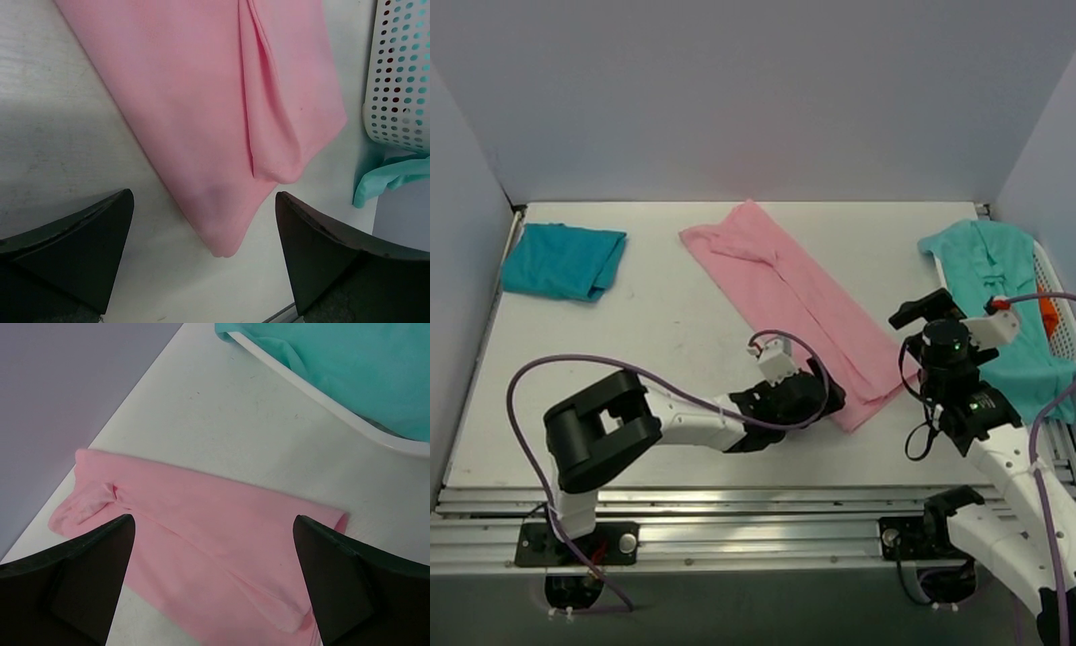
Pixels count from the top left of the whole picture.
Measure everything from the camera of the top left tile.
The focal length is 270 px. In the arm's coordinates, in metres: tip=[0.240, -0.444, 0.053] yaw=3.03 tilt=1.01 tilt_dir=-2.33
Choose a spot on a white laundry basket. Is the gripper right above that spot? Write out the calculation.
White laundry basket: at (402, 74)
Spot straight below the gripper: (174, 186)
Gap right in the image ~ 0.273 m
Gap up in the image ~ 0.098 m
Image right, in the arm's axes = (cos(yaw), sin(yaw)) = (cos(3.03), sin(3.03)) = (-0.994, 0.111)
Image up, in the arm's axes = (-sin(yaw), cos(yaw)) = (-0.111, -0.994)
Move = gap right * image right + gap up * image up = 0.273 * (-0.994, 0.111) + 0.098 * (-0.111, -0.994) = (-0.282, -0.067) m
Target = tip + move = (0.240, -0.444) + (-0.282, -0.067) = (-0.042, -0.511) m
Distance to move = sqrt((-0.282)**2 + (-0.067)**2) = 0.290 m
Lined up (within 0.02 m)? 0.290 >= 0.02, so no
